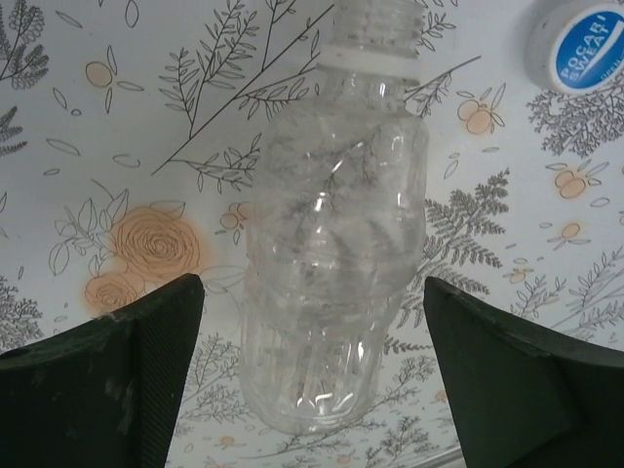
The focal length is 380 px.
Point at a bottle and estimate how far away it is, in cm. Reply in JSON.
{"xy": [315, 207], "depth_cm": 16.9}
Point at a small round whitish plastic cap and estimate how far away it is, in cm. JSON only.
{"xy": [575, 48], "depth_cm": 13.0}
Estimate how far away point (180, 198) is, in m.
0.169
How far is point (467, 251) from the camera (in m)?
0.190
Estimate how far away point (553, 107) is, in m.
0.155
